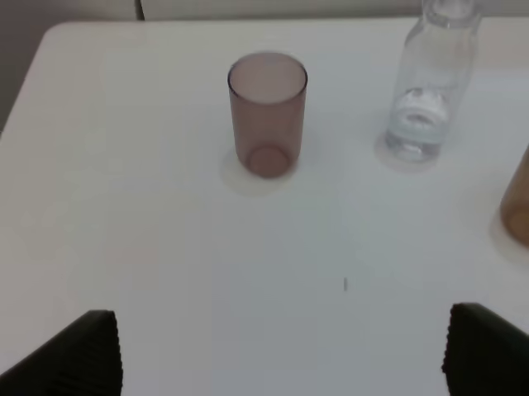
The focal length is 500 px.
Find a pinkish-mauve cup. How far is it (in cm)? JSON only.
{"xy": [268, 111], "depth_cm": 40.8}
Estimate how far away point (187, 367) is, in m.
0.357
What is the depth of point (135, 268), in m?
0.412
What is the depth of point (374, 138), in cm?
50.8
